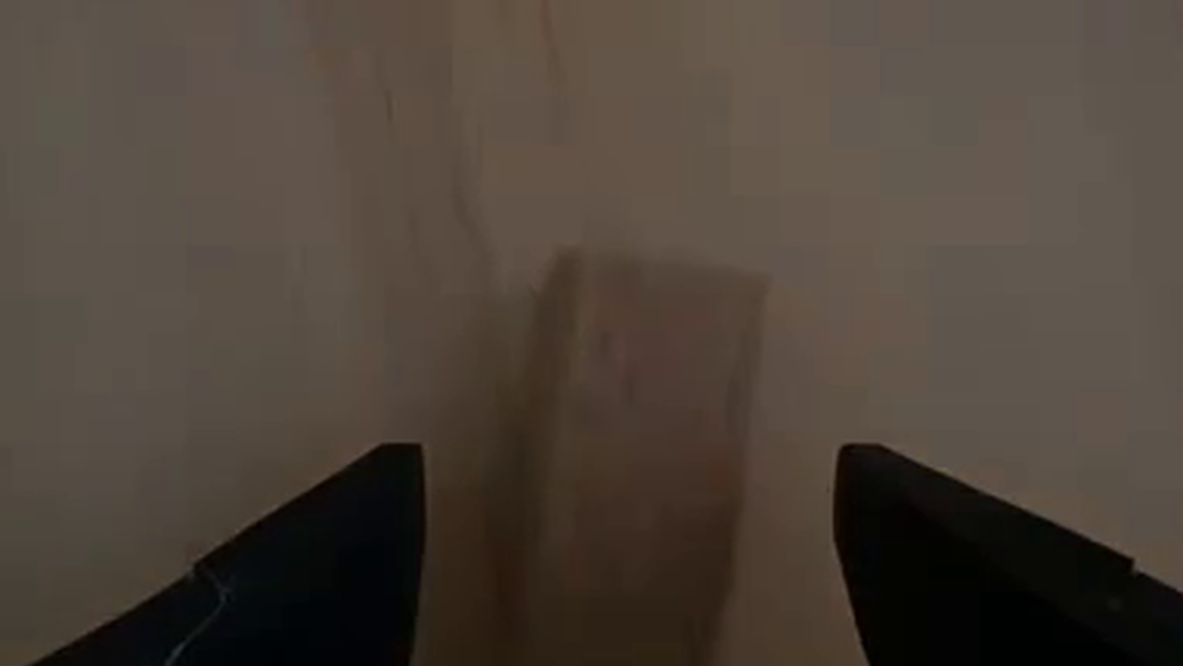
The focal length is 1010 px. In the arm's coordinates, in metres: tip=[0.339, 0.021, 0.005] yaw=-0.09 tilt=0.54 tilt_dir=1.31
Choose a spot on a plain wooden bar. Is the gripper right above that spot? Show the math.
Plain wooden bar: at (633, 469)
Spot straight below the gripper: (610, 482)
Gap right in the image ≈ 0.003 m
Gap up in the image ≈ 0.002 m
Image right, in the arm's axes = (cos(yaw), sin(yaw)) = (cos(-0.09), sin(-0.09)) = (0.996, -0.090)
Image up, in the arm's axes = (-sin(yaw), cos(yaw)) = (0.090, 0.996)
Move = gap right * image right + gap up * image up = 0.003 * (0.996, -0.090) + 0.002 * (0.090, 0.996) = (0.003, 0.002) m
New position = tip + move = (0.339, 0.021) + (0.003, 0.002) = (0.342, 0.023) m
Distance to move = sqrt(0.003^2 + 0.002^2) = 0.004 m
Lined up (within 0.02 m)? 0.004 < 0.02, so yes
